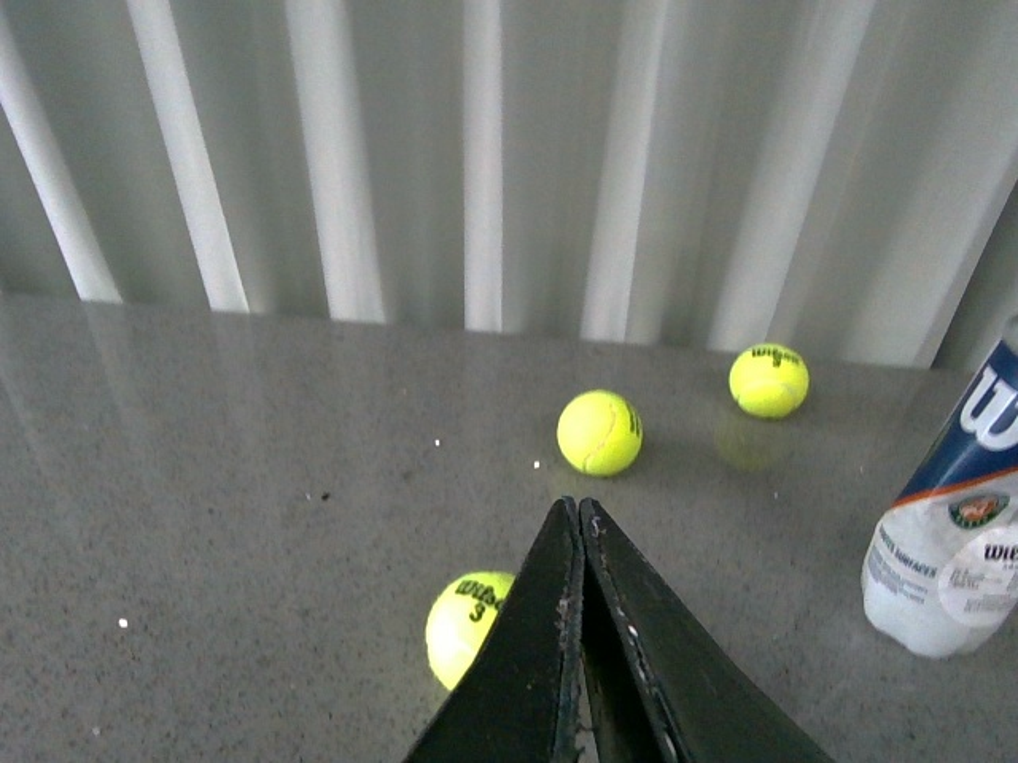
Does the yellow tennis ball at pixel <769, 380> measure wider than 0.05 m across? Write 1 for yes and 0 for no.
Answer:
1
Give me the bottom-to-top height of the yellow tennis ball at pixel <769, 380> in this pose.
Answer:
0.059 m
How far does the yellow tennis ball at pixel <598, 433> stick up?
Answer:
0.061 m
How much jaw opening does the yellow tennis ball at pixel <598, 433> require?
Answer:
0.066 m
